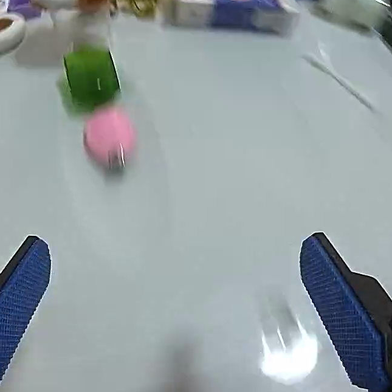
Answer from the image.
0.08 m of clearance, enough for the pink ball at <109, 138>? Yes
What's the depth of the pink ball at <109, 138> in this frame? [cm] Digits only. 24.8
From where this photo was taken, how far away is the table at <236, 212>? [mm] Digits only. 226
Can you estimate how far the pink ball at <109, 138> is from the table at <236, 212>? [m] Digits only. 0.096
